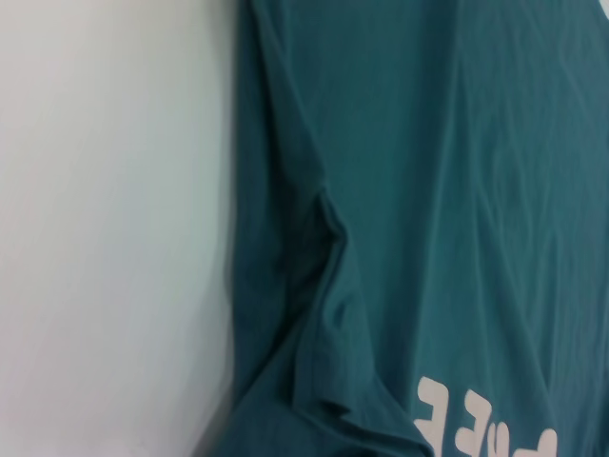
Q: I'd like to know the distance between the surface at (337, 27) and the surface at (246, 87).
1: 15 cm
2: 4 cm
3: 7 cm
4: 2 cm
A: 3
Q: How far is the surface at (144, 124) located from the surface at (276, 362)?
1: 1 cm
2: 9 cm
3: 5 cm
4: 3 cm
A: 2
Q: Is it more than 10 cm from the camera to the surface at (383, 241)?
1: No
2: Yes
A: 2
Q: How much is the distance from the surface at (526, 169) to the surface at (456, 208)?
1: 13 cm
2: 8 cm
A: 1
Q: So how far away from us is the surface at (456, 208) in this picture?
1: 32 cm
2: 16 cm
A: 1
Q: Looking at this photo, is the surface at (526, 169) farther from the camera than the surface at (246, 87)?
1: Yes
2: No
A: 1
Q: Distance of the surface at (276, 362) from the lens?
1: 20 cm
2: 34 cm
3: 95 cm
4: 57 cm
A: 1
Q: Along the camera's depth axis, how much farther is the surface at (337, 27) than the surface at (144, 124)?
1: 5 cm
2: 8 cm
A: 2
